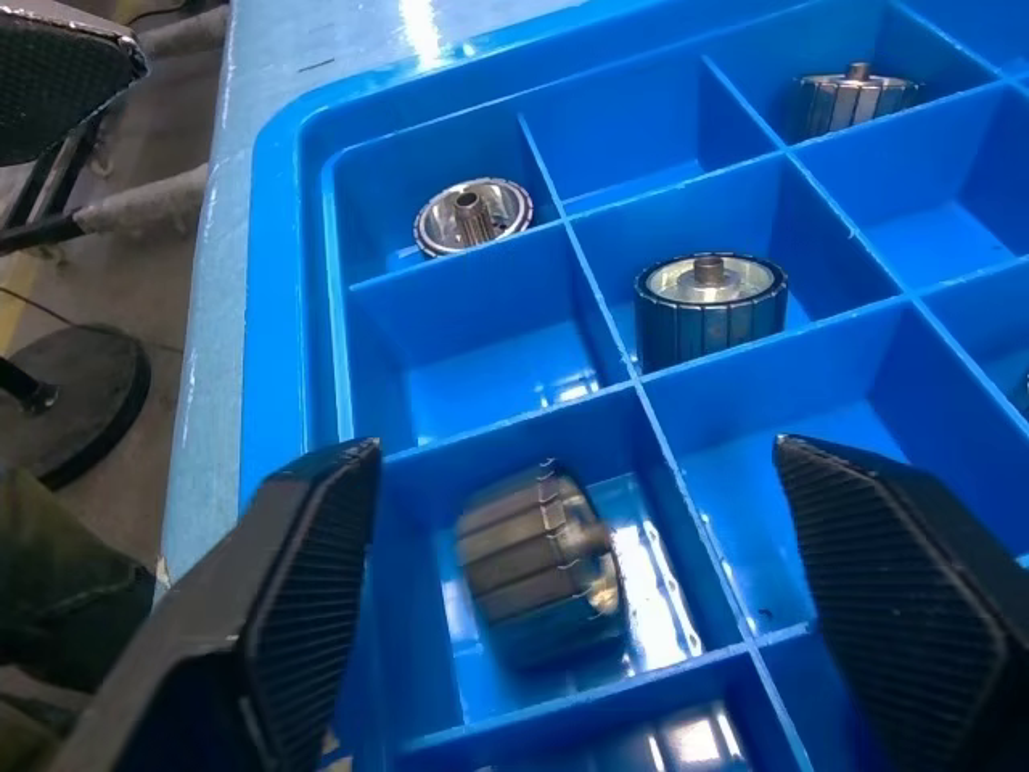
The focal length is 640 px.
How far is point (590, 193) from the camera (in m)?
0.202
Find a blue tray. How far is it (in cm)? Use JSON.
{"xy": [640, 121], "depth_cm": 19.0}
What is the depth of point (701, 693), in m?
0.106
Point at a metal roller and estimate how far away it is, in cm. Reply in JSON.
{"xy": [705, 301], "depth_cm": 14.1}
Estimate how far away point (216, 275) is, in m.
0.239
